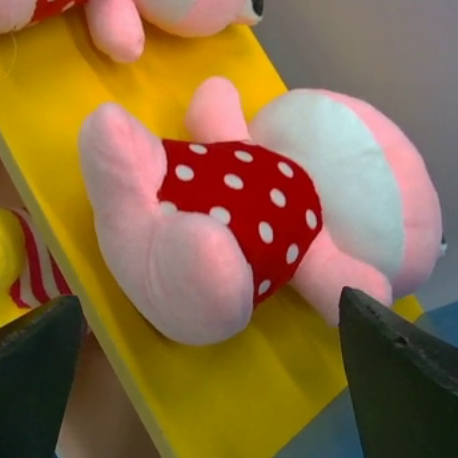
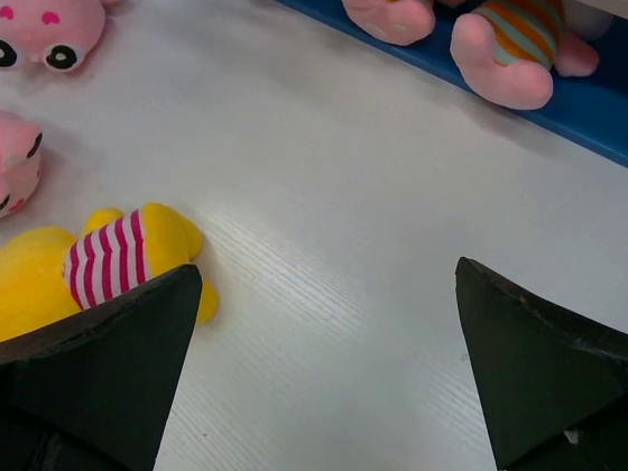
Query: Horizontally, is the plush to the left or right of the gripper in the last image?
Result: left
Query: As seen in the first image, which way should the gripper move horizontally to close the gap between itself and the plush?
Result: right
